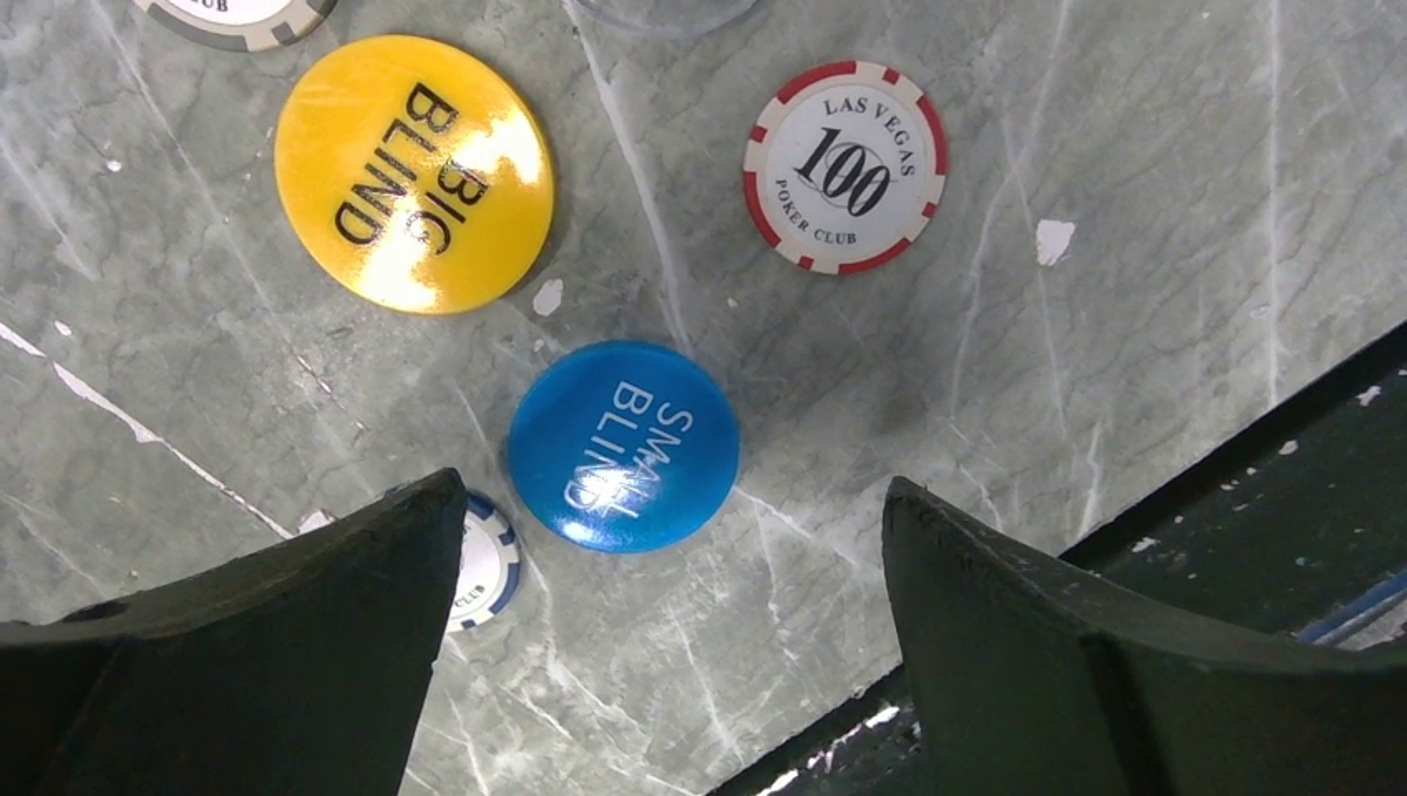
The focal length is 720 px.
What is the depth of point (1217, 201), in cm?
15.0
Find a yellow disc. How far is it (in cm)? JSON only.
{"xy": [412, 165], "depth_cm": 13.0}
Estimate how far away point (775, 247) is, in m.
0.14
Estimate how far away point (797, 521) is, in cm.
17.3
